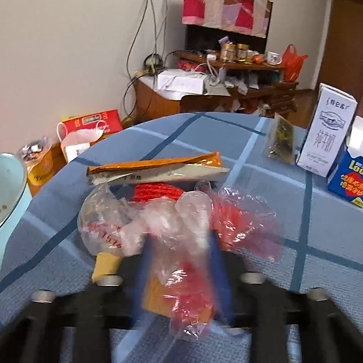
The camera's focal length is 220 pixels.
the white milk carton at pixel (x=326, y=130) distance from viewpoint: 257mm
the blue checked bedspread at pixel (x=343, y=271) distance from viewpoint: 173mm
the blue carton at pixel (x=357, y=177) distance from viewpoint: 238mm
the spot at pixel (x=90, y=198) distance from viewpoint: 167mm
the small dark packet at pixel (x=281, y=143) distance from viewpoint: 329mm
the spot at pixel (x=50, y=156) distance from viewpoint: 1060mm
